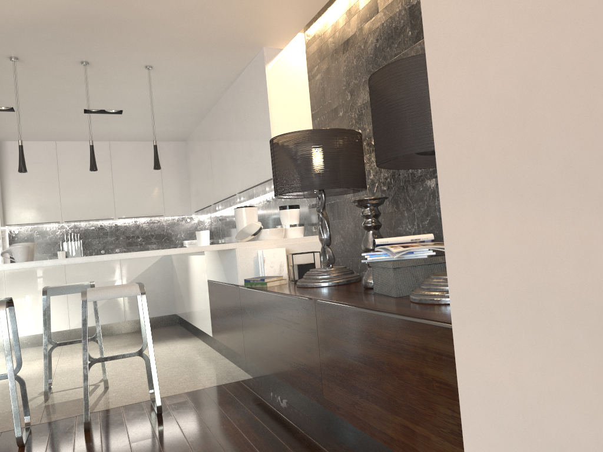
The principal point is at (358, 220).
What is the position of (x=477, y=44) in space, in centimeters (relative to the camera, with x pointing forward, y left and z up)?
(104, -24, 35)

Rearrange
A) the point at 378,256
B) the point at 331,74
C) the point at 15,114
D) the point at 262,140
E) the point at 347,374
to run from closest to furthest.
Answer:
the point at 347,374 → the point at 378,256 → the point at 331,74 → the point at 262,140 → the point at 15,114

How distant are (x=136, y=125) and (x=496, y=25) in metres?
5.91

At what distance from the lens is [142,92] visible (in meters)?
4.88

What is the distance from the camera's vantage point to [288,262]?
3716mm

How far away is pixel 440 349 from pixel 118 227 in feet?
21.4

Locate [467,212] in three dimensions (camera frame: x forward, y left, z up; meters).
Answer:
(1.09, -0.23, 0.02)

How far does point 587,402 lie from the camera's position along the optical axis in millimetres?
879

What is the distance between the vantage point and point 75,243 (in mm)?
6681

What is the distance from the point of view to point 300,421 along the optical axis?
2803mm

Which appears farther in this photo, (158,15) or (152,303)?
(152,303)

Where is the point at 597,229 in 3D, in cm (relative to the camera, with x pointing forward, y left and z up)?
(84, -39, -1)

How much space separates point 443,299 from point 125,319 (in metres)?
5.71

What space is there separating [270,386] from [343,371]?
131 centimetres

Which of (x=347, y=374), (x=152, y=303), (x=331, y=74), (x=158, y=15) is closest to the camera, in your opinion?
(x=347, y=374)

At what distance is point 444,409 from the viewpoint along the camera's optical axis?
65.0 inches

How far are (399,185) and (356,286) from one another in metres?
0.65

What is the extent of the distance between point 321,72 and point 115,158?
4127 millimetres

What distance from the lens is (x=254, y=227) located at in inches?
159

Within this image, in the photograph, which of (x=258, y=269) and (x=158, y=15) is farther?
(x=258, y=269)

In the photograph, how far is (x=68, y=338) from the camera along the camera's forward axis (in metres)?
6.29

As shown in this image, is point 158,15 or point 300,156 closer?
point 300,156

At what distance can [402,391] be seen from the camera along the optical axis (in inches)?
73.8
